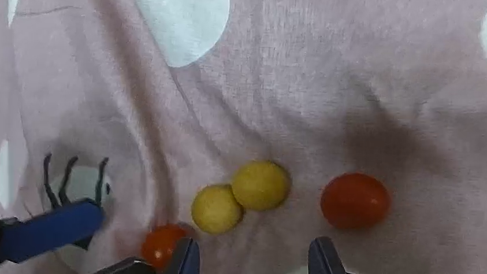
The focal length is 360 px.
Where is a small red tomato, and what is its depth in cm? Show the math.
Position in the image: (355, 200)
Endpoints: (320, 201), (390, 201)
Apparent size = 390 − 320 = 70 px
Physical size ≈ 3.1 cm
Depth = focal length × physical size ÷ apparent size = 360 × 3.1 ÷ 70 = 15.9 cm
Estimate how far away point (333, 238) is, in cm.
16.0
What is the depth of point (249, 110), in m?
0.179
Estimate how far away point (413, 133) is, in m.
0.139
